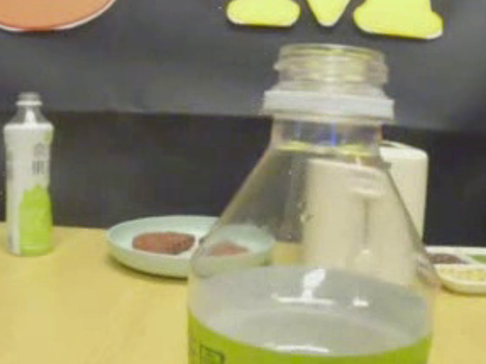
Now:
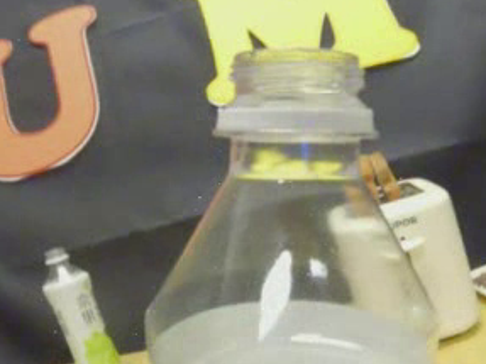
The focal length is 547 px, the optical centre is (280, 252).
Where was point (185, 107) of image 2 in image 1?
[202, 13]
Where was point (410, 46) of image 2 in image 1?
[432, 29]
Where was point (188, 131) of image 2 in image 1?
[195, 34]
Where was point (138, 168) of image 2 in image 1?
[134, 53]
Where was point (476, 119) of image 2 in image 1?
[466, 115]
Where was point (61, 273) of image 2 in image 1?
[27, 116]
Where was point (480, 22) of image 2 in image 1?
out of view
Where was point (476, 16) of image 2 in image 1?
out of view
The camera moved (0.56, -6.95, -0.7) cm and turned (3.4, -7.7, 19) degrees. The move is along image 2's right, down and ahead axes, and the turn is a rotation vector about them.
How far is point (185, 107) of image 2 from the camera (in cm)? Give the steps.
Match in image 1: (202, 13)
Lens distortion: too large to triangulate
Estimated depth ≈ 82.8 cm
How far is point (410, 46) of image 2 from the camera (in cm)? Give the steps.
Match in image 1: (432, 29)
Lens distortion: too large to triangulate
Estimated depth ≈ 79.1 cm
